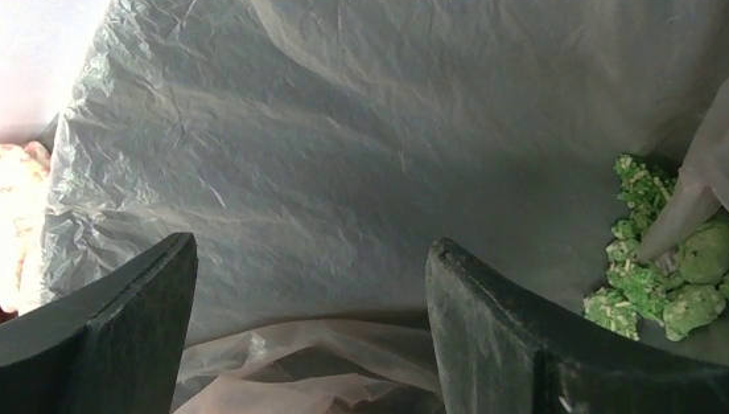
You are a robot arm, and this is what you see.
Give me the range from the camera to the spot at pixel (65, 139). It's 6.4 in away.
From this vantage point, how far off is the spot at pixel (424, 85)? I'd say 7.7 in.
Give me the depth of the spot at pixel (326, 168). The spot at pixel (326, 168) sits about 7.9 in away.
Which is the more faraway one, the spot at pixel (0, 248) or the spot at pixel (365, 404)? The spot at pixel (0, 248) is deeper.
How far apart, point to point, are the spot at pixel (424, 85) and the spot at pixel (365, 404)? They're about 4.6 in apart.
